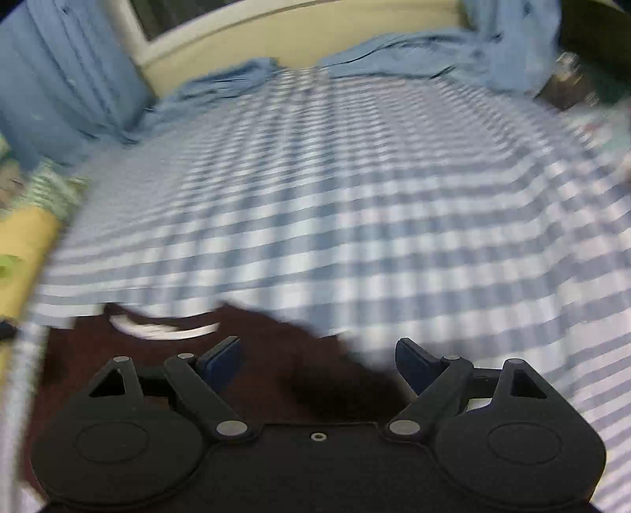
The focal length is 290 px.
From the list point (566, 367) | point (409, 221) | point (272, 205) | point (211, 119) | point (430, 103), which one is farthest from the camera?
point (211, 119)

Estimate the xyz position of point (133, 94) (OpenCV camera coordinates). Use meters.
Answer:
(-0.665, -0.625, 0.741)

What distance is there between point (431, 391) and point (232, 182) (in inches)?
18.30

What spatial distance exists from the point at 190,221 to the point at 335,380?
33.8cm

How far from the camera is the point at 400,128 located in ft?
1.497

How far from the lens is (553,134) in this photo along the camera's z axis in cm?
36.6

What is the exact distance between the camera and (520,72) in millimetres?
470

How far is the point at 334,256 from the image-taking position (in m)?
0.326

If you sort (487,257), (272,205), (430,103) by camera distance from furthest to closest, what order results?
(430,103)
(272,205)
(487,257)

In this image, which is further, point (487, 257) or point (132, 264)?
point (132, 264)

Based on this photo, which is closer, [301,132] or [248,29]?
[301,132]

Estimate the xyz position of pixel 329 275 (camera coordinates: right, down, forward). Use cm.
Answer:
(0.9, 0.4, 31.3)

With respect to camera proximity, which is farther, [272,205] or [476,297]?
[272,205]

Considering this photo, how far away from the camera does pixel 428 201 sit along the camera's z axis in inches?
13.51

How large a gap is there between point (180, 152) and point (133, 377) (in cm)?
68.9

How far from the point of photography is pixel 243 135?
0.569 m

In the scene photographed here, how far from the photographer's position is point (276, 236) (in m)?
0.364

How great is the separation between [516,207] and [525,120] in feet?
0.873

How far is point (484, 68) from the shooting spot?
1.716ft

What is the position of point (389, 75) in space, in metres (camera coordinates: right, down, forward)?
(0.177, -0.508, 0.628)

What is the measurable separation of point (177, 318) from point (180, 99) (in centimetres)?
86.5

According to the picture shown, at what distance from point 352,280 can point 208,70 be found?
100.1 centimetres

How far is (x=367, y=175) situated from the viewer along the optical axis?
1.299 feet
